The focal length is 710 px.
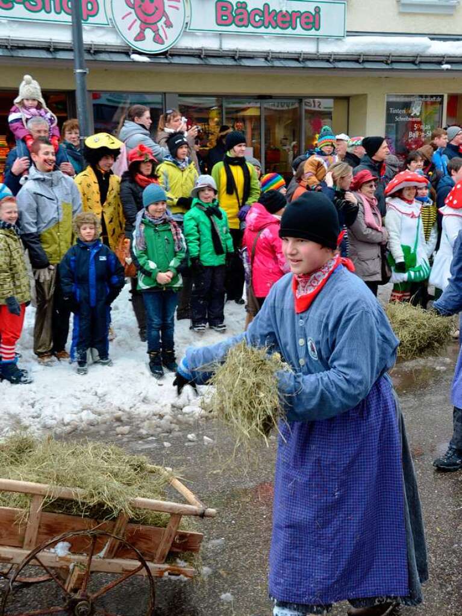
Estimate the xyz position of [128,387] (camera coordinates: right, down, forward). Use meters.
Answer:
(-0.96, 0.74, 6.61)

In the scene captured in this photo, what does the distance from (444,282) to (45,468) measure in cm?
606

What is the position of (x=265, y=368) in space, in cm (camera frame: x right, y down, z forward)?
(13, 23, 274)

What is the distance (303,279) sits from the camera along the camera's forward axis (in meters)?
2.99

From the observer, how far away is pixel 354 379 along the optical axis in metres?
2.72

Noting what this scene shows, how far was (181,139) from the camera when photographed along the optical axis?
27.5 feet

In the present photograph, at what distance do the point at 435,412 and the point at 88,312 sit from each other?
338cm

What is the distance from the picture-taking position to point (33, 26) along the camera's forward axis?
1041 centimetres

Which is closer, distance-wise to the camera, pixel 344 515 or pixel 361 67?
pixel 344 515

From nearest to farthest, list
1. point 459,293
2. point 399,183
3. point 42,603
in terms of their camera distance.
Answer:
1. point 42,603
2. point 459,293
3. point 399,183

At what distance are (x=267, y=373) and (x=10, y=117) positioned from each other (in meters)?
6.37

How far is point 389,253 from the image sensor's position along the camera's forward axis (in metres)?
8.80

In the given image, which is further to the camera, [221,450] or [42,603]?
[221,450]

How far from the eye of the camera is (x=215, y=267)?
315 inches

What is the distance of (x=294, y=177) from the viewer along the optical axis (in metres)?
8.75

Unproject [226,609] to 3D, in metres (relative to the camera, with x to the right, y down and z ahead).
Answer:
(-0.02, 1.52, 3.56)

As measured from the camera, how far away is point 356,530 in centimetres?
290

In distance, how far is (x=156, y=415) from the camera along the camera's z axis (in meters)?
6.16

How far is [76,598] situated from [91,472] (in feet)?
1.79

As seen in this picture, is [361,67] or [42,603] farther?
[361,67]

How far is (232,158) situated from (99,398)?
394cm

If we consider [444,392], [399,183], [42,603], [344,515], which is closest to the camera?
[344,515]

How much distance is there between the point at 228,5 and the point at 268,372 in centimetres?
1073
